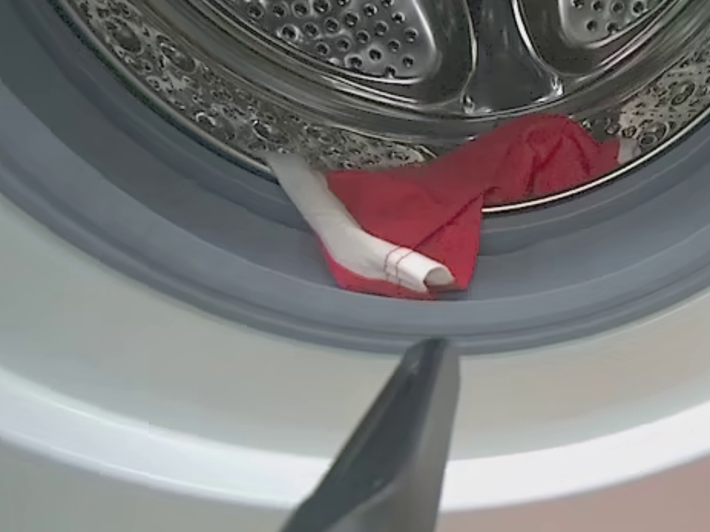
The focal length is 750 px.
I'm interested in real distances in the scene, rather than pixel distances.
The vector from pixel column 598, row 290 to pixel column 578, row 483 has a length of 86 mm.
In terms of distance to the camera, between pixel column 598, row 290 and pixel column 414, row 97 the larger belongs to pixel column 414, row 97.
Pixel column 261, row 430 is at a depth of 264 mm.
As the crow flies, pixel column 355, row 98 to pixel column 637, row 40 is 197 mm.
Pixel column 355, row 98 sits 527 mm from the camera.
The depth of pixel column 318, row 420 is 263 mm.
